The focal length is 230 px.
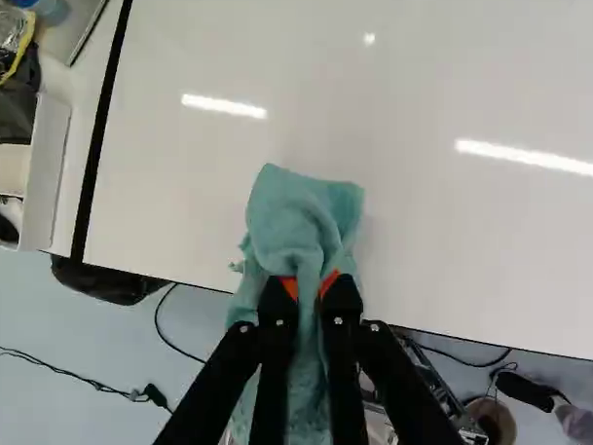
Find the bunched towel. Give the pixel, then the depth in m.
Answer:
(300, 213), 0.144 m

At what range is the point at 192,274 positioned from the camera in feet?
1.009

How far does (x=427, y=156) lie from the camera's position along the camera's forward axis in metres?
0.271

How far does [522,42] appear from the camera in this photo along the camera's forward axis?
261mm

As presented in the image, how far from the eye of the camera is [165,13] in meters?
0.327

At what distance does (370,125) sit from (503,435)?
1454mm

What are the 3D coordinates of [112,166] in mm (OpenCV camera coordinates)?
(-252, -76, 331)

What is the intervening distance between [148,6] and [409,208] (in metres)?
0.450

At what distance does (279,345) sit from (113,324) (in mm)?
1495

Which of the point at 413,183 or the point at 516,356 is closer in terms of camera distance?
the point at 413,183

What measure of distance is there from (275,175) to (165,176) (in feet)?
0.757

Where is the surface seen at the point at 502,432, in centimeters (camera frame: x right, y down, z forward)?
(88.9, 90.8, 90.5)

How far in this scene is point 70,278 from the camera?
0.799m

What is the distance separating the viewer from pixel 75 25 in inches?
15.87

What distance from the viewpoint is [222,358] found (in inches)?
4.24

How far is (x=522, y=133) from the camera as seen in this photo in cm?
25.7

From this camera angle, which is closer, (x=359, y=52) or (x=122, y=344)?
(x=359, y=52)

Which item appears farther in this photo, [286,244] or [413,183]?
[413,183]
